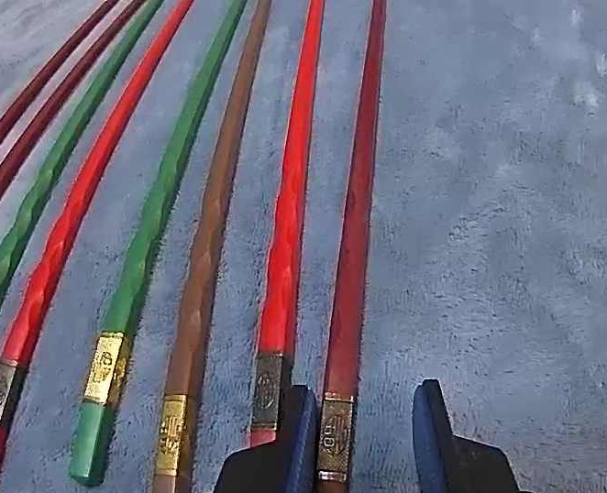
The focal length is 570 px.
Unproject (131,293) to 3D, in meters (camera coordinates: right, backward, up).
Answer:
(-0.048, -0.153, -0.013)

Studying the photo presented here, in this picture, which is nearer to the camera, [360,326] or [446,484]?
[446,484]

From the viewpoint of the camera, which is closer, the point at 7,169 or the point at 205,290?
the point at 205,290

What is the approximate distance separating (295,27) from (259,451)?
0.178m

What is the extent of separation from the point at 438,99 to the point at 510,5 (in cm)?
6.8

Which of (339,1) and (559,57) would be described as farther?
(339,1)

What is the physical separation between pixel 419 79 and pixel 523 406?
117 mm

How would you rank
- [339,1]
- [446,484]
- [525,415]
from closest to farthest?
1. [446,484]
2. [525,415]
3. [339,1]

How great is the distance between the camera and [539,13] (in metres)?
0.200

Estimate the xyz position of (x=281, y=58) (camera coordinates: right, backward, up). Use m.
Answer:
(-0.009, -0.208, 0.071)

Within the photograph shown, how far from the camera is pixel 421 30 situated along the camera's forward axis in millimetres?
204

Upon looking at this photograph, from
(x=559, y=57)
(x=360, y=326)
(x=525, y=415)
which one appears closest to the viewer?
(x=525, y=415)

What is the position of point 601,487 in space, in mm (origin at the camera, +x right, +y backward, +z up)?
(64, -103, -53)

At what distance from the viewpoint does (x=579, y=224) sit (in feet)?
0.464

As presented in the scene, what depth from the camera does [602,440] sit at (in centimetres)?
10.9

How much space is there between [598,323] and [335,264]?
70 millimetres

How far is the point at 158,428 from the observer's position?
0.133 metres

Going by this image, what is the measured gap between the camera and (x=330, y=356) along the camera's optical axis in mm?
134

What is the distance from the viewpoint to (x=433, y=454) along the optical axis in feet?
0.296

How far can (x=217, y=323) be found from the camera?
0.482ft

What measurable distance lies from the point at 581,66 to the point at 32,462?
0.215 metres

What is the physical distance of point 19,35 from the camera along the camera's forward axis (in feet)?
0.900

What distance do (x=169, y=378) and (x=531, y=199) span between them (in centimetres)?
10.8
